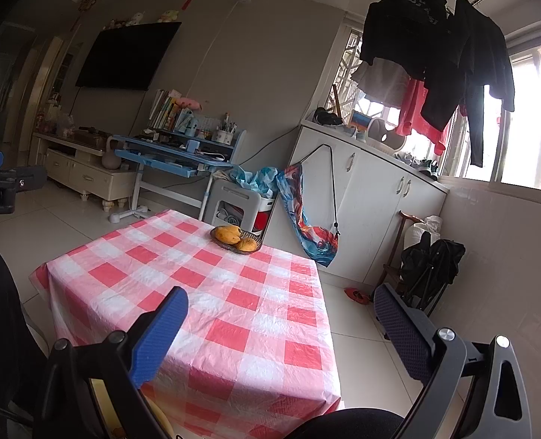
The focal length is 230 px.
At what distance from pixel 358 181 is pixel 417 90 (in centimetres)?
83.3

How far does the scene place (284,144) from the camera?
160.4 cm

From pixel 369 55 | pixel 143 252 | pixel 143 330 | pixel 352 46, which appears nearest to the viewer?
pixel 143 330

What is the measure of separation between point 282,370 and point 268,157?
151.9 cm

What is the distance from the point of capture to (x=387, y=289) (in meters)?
0.094

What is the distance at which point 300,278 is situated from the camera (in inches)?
22.09

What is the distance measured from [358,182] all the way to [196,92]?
139.3 cm

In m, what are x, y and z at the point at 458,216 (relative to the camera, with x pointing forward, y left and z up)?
(1.179, -1.277, 0.026)

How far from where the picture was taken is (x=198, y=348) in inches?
10.01

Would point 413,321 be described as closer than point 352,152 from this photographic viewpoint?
Yes

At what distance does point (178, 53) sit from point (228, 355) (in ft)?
6.971

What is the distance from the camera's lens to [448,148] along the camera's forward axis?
1523 mm

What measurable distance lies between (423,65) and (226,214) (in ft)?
5.293

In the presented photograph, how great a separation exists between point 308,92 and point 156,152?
3.762 feet

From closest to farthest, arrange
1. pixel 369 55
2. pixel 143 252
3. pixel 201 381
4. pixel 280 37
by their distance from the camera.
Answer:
pixel 201 381 < pixel 143 252 < pixel 369 55 < pixel 280 37

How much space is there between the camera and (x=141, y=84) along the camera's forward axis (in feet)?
4.932

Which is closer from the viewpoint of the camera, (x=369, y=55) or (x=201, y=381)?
(x=201, y=381)

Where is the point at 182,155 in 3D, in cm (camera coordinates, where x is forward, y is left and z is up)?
(115.3, 48.0, 34.6)

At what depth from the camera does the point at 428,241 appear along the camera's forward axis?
108.6cm

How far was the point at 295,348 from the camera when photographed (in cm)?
31.0

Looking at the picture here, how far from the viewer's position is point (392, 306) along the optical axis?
0.086 m

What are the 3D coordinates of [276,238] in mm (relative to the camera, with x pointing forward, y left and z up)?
(1496, -36, -126)

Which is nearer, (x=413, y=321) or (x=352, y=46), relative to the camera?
(x=413, y=321)
